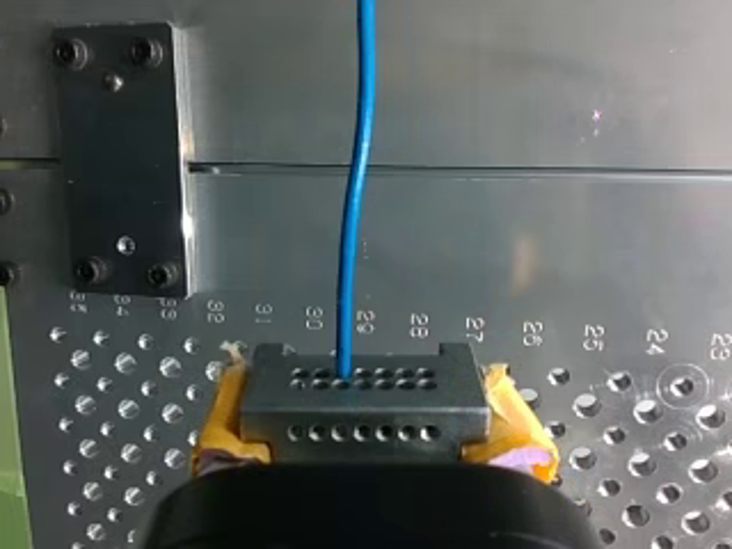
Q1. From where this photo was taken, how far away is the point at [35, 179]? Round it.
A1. Roughly 11 inches from the viewpoint.

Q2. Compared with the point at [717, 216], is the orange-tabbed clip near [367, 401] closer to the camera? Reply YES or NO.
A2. YES.

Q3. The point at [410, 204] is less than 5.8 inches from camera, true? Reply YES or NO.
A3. NO.

